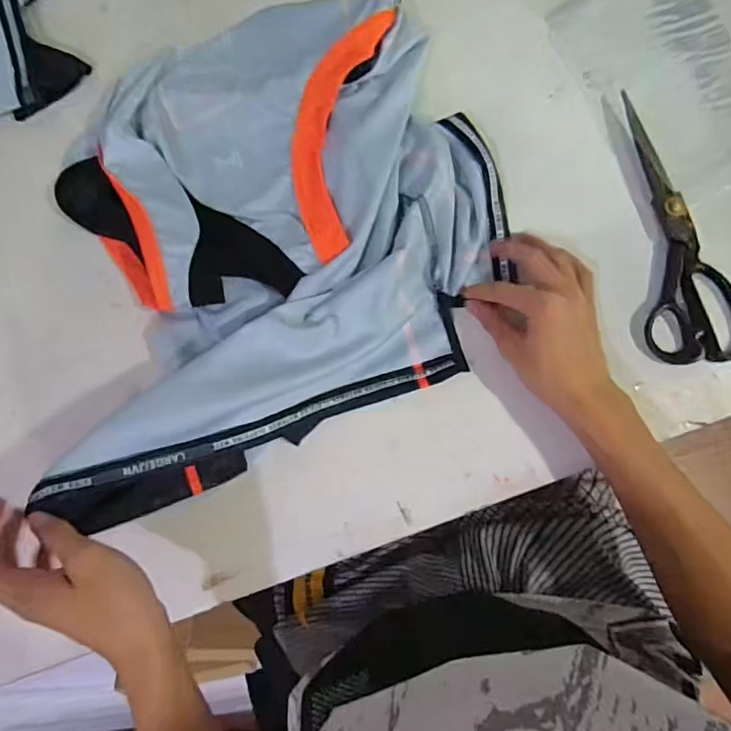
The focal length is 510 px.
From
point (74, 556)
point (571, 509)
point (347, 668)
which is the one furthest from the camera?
point (571, 509)

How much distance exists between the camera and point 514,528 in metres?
0.459

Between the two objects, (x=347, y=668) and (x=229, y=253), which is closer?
(x=347, y=668)

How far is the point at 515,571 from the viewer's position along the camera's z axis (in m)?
0.439

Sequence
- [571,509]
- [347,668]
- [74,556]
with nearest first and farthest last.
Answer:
1. [74,556]
2. [347,668]
3. [571,509]

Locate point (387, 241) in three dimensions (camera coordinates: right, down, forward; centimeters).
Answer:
(1.8, -10.3, 43.1)

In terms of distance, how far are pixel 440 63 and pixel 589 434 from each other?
0.371 meters

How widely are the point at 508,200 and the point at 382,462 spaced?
0.264m

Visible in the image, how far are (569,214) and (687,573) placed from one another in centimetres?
30.6

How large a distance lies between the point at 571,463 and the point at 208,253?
350 mm

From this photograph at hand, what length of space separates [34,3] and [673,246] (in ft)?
2.201

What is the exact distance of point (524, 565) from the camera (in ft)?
1.440

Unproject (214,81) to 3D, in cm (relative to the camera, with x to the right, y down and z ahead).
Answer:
(-14.1, -26.5, 48.7)

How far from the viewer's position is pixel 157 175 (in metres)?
0.464

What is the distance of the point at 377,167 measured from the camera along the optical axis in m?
0.446

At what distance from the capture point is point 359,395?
0.440 metres

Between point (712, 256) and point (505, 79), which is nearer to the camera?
point (712, 256)

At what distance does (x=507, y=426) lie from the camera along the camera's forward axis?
0.421 m

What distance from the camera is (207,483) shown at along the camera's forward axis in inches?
16.39

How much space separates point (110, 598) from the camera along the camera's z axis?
32.3 centimetres

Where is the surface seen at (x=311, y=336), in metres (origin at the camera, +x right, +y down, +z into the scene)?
(-0.044, -0.023, 0.423)

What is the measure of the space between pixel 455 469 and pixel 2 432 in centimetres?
41.7
